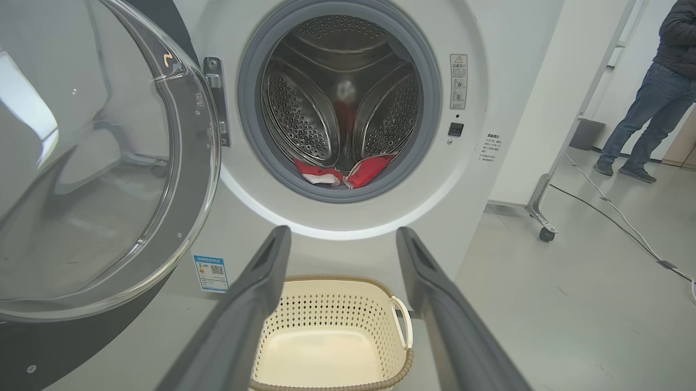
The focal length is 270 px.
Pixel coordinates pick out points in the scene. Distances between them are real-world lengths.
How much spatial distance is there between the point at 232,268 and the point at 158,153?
12.91 inches

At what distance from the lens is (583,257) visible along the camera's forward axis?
3.228 ft

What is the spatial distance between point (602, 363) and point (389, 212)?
2.100 feet

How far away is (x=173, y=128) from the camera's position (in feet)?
1.031

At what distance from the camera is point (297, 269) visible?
1.838 feet

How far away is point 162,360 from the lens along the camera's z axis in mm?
489

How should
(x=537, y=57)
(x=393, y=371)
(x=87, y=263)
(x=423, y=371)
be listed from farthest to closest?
(x=423, y=371) > (x=393, y=371) > (x=537, y=57) > (x=87, y=263)

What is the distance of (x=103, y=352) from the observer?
48.4 centimetres

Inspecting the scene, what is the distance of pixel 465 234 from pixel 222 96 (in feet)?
1.620

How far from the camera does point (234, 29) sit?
377 millimetres

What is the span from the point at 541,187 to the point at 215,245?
124.5 centimetres

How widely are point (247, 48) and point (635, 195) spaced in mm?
2449

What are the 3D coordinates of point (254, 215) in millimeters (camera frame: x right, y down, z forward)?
(-179, 10, 502)

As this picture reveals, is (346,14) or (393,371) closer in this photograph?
(346,14)

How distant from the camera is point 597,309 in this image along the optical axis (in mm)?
748

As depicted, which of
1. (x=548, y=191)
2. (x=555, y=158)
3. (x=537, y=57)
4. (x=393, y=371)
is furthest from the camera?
(x=548, y=191)

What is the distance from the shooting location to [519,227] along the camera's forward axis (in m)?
1.133

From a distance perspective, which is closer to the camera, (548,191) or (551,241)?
(551,241)

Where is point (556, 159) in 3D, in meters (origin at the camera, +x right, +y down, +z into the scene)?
(0.835, -0.208, 1.042)

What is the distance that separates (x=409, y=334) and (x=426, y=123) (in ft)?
1.137

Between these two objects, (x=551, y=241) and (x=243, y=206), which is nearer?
(x=243, y=206)

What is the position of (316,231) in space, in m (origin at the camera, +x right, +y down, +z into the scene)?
(-0.063, 0.042, 0.525)

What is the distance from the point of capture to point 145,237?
0.297m
